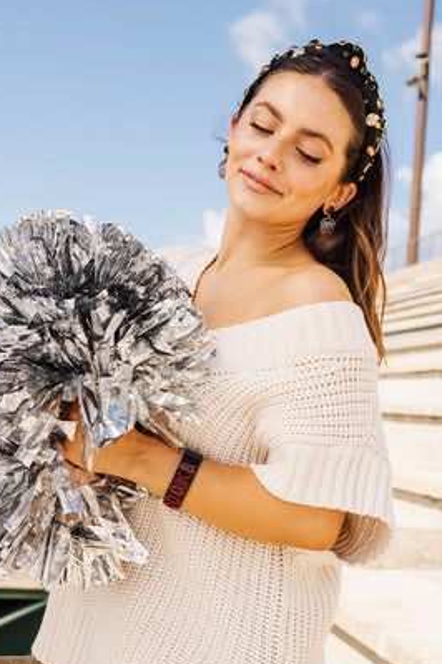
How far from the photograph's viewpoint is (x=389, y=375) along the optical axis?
3.96 m

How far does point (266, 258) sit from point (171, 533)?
49 centimetres

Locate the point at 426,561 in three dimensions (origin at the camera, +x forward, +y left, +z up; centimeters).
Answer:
(240, -71, -79)

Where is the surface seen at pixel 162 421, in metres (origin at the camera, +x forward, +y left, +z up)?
(0.99, 0.08, -0.13)

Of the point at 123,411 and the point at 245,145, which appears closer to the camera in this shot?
the point at 123,411

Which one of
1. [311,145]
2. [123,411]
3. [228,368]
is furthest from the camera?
[311,145]

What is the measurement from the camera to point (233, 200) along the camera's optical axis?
1215 mm

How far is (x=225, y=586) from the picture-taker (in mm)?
934

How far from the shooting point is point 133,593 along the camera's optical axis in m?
0.99

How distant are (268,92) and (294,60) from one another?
7cm

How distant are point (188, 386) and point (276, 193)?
0.42 m

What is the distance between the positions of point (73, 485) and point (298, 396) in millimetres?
307

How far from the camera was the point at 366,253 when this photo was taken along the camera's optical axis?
1242 mm

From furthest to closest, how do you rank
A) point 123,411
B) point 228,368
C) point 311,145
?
1. point 311,145
2. point 228,368
3. point 123,411

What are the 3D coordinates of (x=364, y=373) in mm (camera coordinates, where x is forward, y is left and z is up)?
(938, -190, -55)

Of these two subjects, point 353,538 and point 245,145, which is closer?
point 353,538

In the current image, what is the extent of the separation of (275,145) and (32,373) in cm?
56

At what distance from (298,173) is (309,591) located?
65cm

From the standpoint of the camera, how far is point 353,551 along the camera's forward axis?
1.02 meters

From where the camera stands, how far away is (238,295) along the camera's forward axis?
111 cm

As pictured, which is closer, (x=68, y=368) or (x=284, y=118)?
(x=68, y=368)

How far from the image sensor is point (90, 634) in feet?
3.57

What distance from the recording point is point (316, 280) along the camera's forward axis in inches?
40.1
